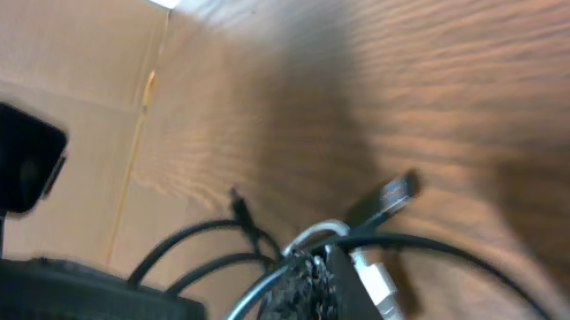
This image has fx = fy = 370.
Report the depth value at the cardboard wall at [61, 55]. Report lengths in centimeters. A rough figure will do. 68
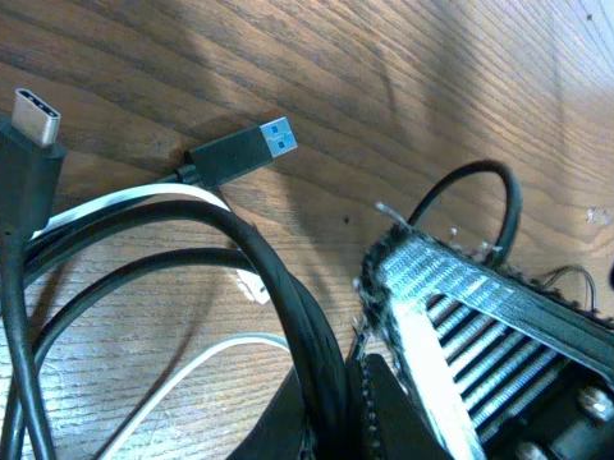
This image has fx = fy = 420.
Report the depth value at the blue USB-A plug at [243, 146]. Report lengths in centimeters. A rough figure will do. 15
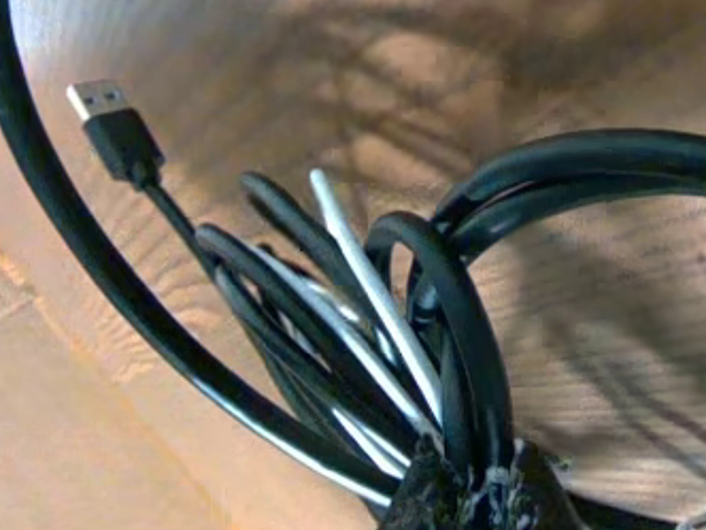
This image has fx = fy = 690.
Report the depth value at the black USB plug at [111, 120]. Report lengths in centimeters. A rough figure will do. 18
